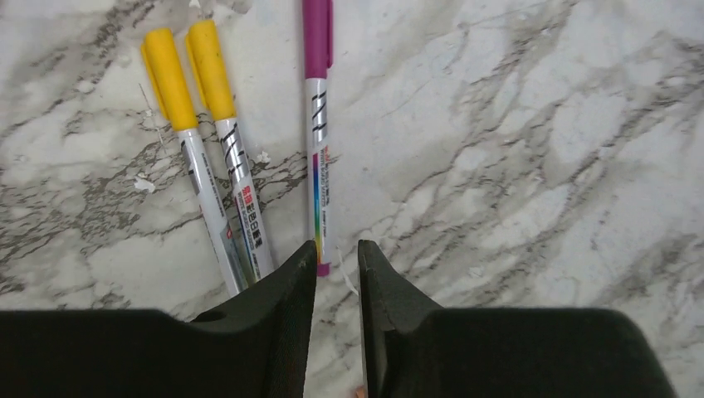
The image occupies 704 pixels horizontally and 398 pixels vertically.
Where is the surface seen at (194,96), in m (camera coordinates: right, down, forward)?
(-0.074, -0.049, 0.164)

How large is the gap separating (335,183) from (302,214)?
0.024 meters

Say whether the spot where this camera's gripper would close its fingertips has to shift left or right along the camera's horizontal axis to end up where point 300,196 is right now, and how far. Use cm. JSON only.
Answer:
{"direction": "left", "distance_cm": 2.1}

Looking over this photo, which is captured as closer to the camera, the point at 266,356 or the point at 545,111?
the point at 266,356

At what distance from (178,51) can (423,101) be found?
0.124 meters

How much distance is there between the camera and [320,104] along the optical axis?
0.175m

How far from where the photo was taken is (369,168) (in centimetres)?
19.6

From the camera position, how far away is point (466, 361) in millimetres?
32

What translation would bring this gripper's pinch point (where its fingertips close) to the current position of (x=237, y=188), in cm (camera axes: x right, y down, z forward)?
(-4.8, -2.5, 1.9)

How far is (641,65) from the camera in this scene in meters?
0.243

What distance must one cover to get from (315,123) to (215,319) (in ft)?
0.401

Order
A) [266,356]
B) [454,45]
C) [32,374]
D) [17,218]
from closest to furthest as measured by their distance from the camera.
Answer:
[32,374]
[266,356]
[17,218]
[454,45]

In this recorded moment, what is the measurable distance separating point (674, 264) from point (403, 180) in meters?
0.251

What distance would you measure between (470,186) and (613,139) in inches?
4.61

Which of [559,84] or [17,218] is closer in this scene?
[17,218]

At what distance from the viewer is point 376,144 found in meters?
0.195

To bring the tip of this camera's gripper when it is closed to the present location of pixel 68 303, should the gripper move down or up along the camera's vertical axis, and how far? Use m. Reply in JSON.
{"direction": "down", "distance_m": 0.027}

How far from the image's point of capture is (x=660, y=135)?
0.849 ft

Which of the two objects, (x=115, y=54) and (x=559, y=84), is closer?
(x=115, y=54)

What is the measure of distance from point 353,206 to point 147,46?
0.391 feet

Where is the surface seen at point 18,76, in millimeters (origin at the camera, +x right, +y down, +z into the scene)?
(-137, -52, 145)

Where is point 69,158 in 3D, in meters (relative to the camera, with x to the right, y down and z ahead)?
(-0.124, -0.019, 0.154)

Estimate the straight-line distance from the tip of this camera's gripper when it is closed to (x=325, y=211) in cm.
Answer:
3.9

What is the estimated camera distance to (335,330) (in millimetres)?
205

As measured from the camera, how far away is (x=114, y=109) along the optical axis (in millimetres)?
157

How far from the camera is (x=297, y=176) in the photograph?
18.5 centimetres

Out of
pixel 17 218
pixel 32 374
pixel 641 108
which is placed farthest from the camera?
pixel 641 108
